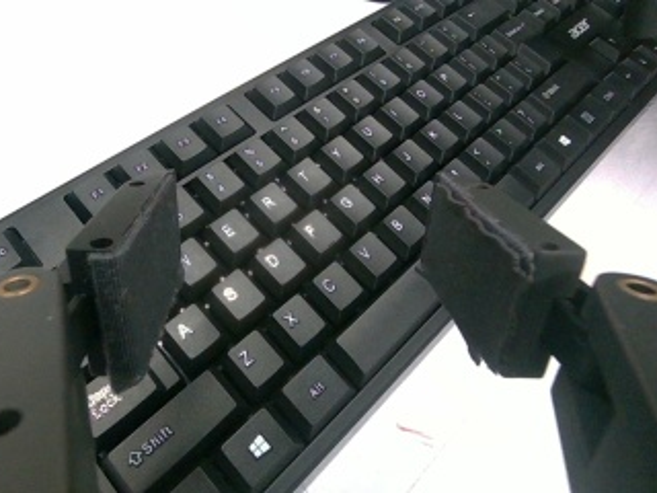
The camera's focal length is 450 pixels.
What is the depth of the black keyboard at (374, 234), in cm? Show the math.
Actual size ≈ 13.1 cm
Opposite edges: (280, 67), (434, 340)
Size in pixels = sqrt((434 - 280)^2 + (340 - 67)^2) = 313 px
Distance = focal length * actual size / size in pixels = 450 * 13.1 / 313 = 18.8 cm
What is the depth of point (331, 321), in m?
0.151
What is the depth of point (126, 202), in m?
0.093
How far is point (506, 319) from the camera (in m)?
0.081
